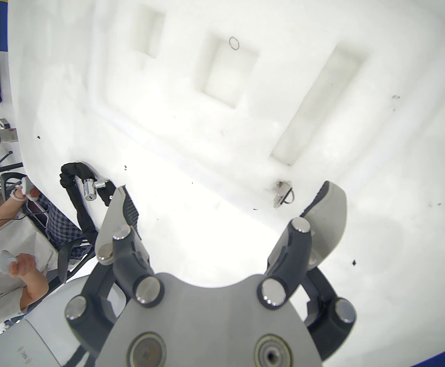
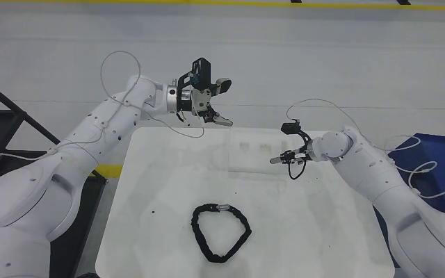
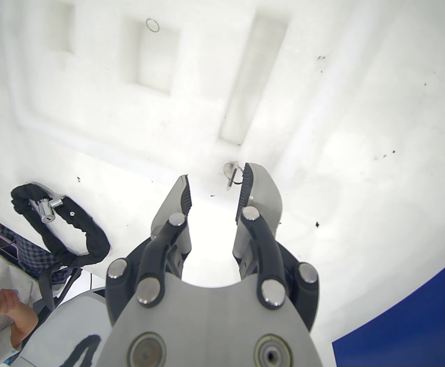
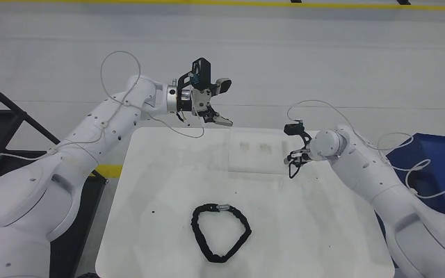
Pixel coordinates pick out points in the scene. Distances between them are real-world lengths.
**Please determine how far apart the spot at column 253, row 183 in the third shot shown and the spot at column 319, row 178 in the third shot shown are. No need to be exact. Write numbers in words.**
eleven centimetres

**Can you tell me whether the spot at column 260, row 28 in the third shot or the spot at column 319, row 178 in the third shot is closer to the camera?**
the spot at column 260, row 28 in the third shot

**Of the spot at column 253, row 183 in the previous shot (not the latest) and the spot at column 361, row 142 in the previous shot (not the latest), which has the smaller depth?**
the spot at column 253, row 183 in the previous shot (not the latest)

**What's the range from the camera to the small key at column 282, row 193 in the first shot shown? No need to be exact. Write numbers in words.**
fourteen centimetres

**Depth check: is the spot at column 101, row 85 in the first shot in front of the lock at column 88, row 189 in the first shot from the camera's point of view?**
yes

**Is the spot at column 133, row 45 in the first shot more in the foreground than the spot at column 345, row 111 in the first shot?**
no

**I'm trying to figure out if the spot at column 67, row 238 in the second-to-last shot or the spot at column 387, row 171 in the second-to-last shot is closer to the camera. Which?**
the spot at column 387, row 171 in the second-to-last shot

